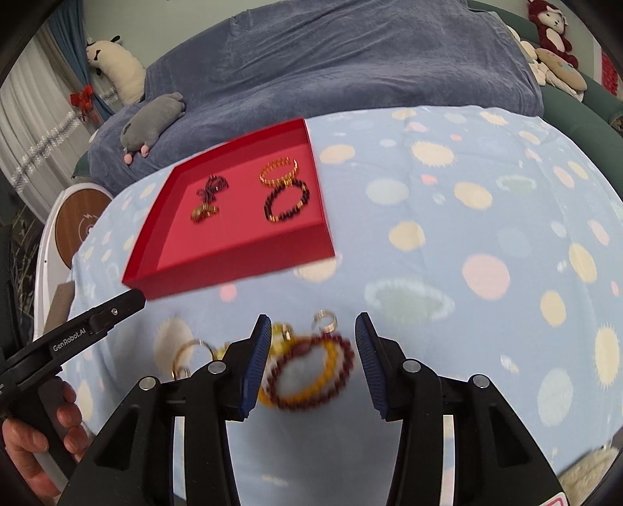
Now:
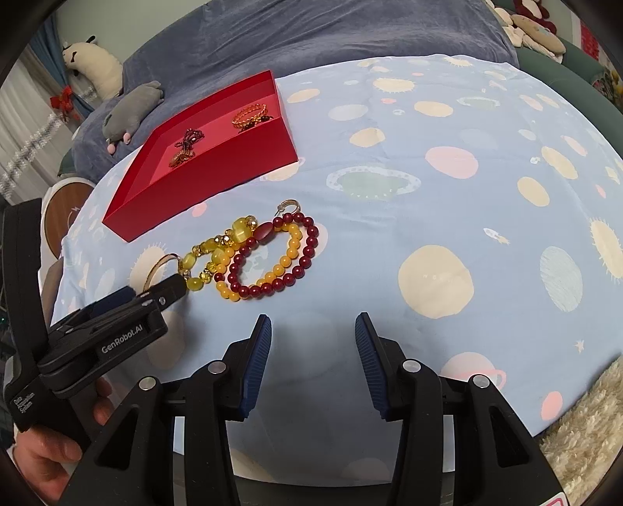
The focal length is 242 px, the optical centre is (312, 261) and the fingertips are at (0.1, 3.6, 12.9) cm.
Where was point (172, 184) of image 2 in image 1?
[200, 267]
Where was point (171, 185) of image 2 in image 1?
[198, 268]
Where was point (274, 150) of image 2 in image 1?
[311, 246]
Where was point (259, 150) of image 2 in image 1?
[295, 245]
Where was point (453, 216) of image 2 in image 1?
[477, 345]
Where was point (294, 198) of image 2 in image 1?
[331, 308]
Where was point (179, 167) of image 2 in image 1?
[205, 246]
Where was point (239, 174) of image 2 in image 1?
[271, 263]
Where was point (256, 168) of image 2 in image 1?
[290, 260]
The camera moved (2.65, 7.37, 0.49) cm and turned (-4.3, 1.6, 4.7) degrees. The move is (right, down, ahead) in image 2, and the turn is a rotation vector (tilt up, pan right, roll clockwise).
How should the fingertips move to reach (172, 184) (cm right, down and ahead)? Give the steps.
Same point in image 1: (200, 267)
Lens distortion: too large to triangulate
Depth by eye ≈ 19.8 cm
Right of the camera ≈ -13.6 cm
Down from the camera ≈ -7.6 cm
Offset = (right, down, depth) - fingertips = (-13.6, -7.6, 19.8) - (0.1, 3.6, 12.9) = (-13.7, -11.2, 6.9) cm
Between the fingers? no
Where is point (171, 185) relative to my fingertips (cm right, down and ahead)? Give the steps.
Same point in image 1: (198, 268)
Lens distortion: too large to triangulate
Depth by eye ≈ 19.8 cm
Right of the camera ≈ -13.8 cm
Down from the camera ≈ -7.4 cm
Offset = (right, down, depth) - fingertips = (-13.8, -7.4, 19.8) - (0.1, 3.6, 12.9) = (-13.9, -11.0, 6.9) cm
Between the fingers? no
